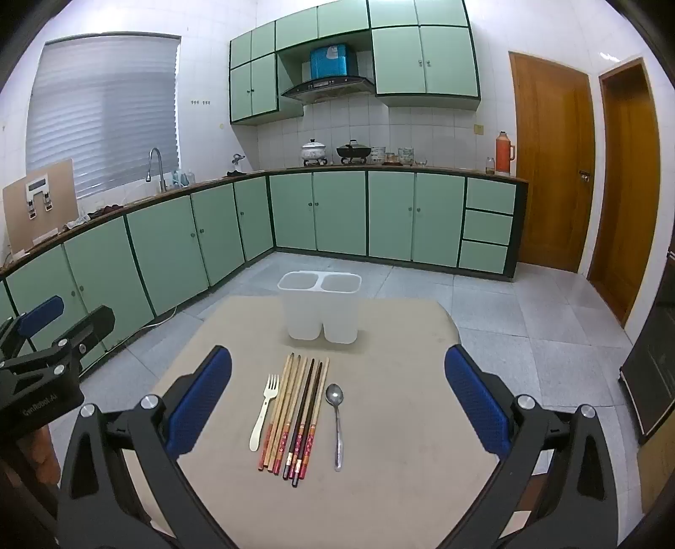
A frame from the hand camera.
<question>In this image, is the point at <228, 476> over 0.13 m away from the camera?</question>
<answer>Yes.</answer>
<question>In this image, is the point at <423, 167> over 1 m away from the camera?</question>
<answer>Yes.</answer>
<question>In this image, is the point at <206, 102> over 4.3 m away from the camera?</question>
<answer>No.</answer>
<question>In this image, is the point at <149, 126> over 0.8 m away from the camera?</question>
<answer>Yes.</answer>
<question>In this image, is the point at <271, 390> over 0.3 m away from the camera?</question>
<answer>Yes.</answer>
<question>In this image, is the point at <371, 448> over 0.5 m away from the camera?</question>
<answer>No.</answer>
